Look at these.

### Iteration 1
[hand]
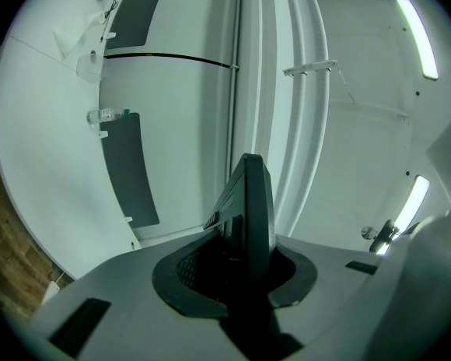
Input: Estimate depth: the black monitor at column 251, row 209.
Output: 0.084 m
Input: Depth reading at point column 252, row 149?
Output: 1.157 m
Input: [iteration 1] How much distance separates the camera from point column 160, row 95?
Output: 0.785 m
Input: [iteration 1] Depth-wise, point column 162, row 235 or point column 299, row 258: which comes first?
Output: point column 299, row 258

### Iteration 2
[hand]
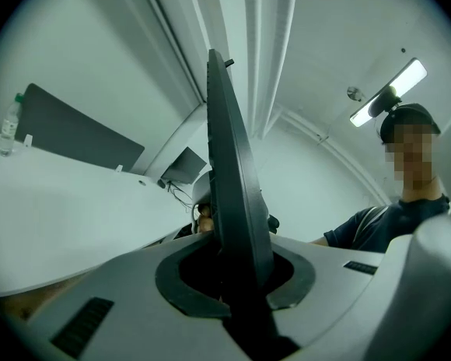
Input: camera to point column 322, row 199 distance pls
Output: 2.067 m
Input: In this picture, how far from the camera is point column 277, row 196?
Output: 2.184 m
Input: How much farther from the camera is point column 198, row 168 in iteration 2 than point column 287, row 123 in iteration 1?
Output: 0.555 m
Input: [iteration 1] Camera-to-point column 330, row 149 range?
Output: 1.390 m
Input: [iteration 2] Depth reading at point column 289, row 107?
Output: 2.008 m
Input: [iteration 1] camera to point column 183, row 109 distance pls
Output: 0.917 m
